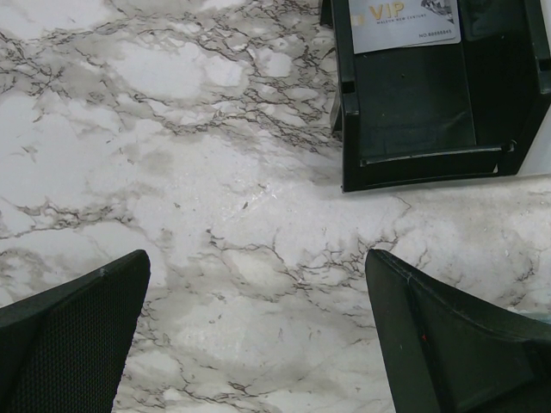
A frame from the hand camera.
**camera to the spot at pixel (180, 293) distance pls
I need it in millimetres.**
295 mm

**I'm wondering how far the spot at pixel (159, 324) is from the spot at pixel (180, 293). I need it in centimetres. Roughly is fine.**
3 cm

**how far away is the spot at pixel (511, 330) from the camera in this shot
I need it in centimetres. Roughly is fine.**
7 cm

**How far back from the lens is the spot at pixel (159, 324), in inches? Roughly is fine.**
12 in

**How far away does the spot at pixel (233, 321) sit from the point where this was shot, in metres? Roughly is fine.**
0.29 m

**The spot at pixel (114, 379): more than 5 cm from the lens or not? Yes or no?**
yes

